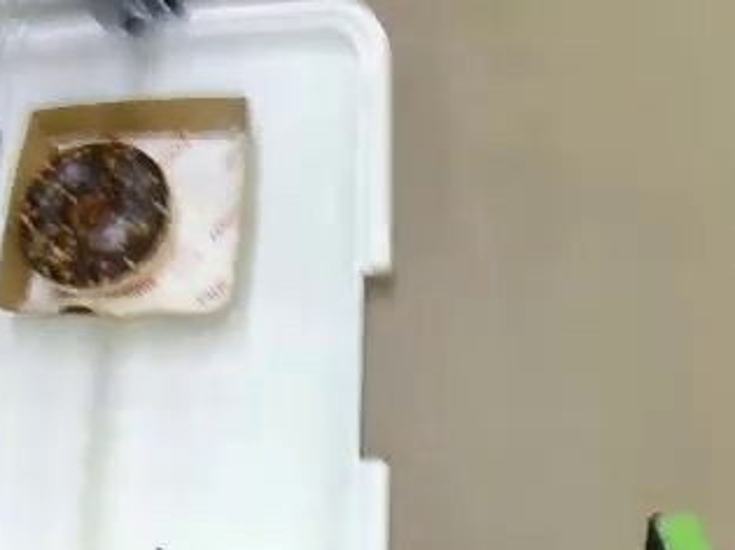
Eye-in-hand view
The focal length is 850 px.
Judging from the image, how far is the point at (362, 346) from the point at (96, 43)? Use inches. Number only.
10.6
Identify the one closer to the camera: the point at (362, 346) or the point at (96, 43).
point at (362, 346)
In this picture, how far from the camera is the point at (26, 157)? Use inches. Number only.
18.9
